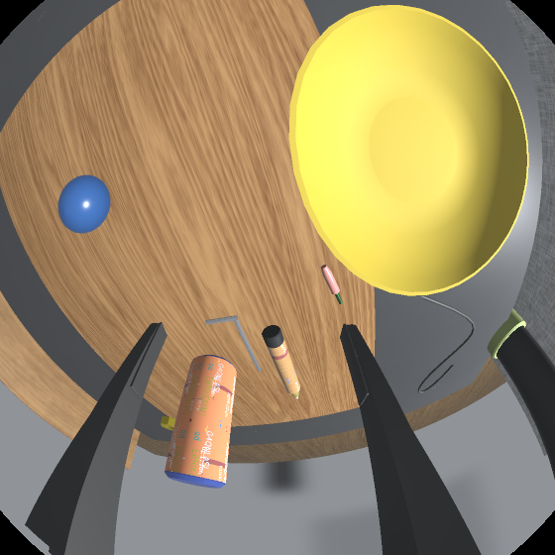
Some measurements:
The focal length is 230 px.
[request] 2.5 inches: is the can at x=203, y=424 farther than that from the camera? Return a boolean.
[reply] True
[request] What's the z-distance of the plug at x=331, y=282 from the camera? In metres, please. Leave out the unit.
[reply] 0.171
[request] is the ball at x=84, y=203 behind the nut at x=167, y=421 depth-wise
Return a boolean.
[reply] False
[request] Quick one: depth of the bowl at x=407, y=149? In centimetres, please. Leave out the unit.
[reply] 11.9
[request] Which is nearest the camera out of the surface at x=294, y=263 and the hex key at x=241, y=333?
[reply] surface at x=294, y=263
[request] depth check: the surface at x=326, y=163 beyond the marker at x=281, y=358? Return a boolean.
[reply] False
